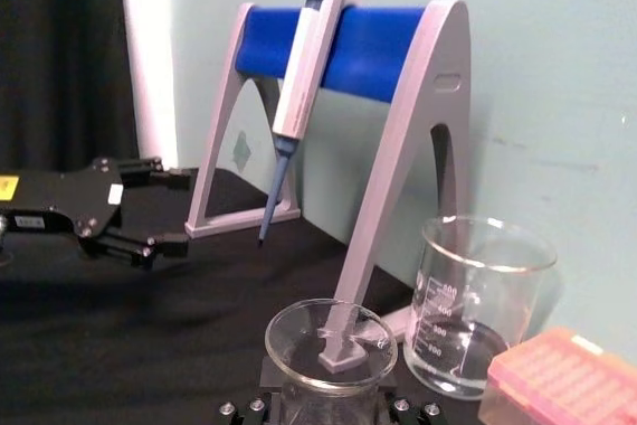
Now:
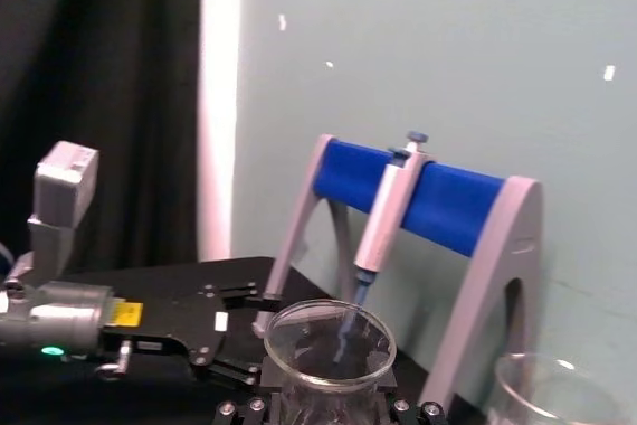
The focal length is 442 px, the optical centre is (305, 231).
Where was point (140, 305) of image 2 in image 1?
[16, 179]
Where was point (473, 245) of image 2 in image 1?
[393, 88]
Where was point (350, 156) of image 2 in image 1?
[270, 21]
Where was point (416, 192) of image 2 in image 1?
[336, 44]
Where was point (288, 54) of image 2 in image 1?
out of view
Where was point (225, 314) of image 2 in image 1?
[120, 187]
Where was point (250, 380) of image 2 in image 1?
[146, 251]
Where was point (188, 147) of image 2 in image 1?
[118, 53]
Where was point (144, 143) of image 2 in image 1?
[66, 49]
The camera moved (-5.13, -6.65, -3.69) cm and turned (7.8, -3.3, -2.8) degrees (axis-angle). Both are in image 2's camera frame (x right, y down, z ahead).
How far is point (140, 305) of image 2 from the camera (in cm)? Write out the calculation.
In image 1: (16, 179)
Lens distortion: small
Corrected for the turn = (16, 179) rotated by (-7.8, 3.3, 2.8) degrees = (55, 227)
Disparity in x = 55 - 140 = -85 px
Pixels from centre = 55 - 305 = -250 px
Depth = (focal length · move right - pixels from centre · move ahead) / disparity = (442 · (-5.13) - (-250) · (-3.69)) / (-85) = (-2267.46 - 922.5) / (-85) = -3189.96 / (-85) = 37.5 cm
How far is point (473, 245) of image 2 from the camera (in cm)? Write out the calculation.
In image 1: (393, 88)
Lens distortion: small
Corrected for the turn = (393, 88) rotated by (-7.8, 3.3, 2.8) degrees = (422, 156)
Disparity in y = 156 - 245 = -89 px
Pixels from centre = 156 - 231 = -75 px
Depth = (focal length · move down - pixels from centre · move ahead) / disparity = (442 · (-6.65) - (-75) · (-3.69)) / (-89) = (-2939.3 - 276.75) / (-89) = -3216.05 / (-89) = 36.1 cm
